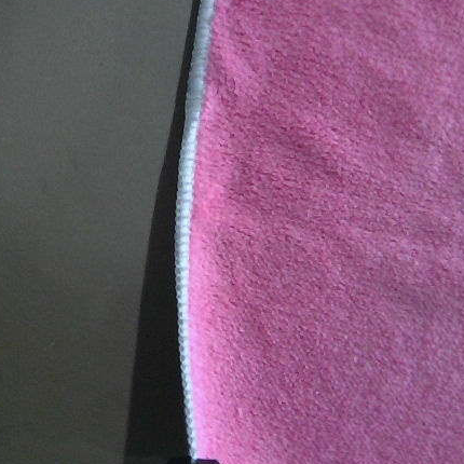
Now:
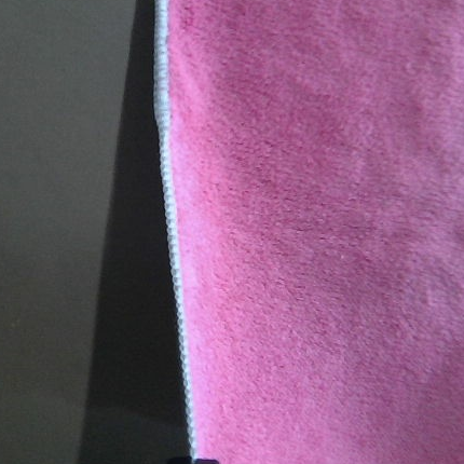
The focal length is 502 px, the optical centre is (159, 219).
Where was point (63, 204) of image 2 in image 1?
[101, 212]
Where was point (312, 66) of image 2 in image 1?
[386, 53]
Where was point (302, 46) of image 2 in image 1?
[374, 31]
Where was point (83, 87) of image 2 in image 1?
[124, 79]
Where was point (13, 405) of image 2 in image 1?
[44, 440]
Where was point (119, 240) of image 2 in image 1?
[164, 253]
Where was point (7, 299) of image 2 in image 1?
[37, 320]
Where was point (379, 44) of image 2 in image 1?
[462, 29]
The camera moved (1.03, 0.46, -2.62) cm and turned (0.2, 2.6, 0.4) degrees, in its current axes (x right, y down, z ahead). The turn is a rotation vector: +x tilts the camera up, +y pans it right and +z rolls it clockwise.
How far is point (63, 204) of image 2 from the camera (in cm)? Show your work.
Match in image 1: (101, 212)
Lens distortion: small
Without the rotation = (101, 212) rotated by (-0.2, -2.6, -0.4) degrees = (78, 214)
Shift in x = 78 - 63 = 15 px
Pixels from centre = 78 - 159 = -81 px
Depth = (focal length * move right - pixels from centre * move ahead) / shift = (502 * 1.03 - (-81) * (-2.62)) / 15 = (517.06 - 212.22) / 15 = 304.84 / 15 = 20.3 cm
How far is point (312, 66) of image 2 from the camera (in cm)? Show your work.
Match in image 1: (386, 53)
Lens distortion: small
Without the rotation = (386, 53) rotated by (-0.2, -2.6, -0.4) degrees = (358, 57)
Shift in x = 358 - 312 = 46 px
Pixels from centre = 358 - 159 = 199 px
Depth = (focal length * move right - pixels from centre * move ahead) / shift = (502 * 1.03 - 199 * (-2.62)) / 46 = (517.06 - (-521.38)) / 46 = 1038.44 / 46 = 22.6 cm
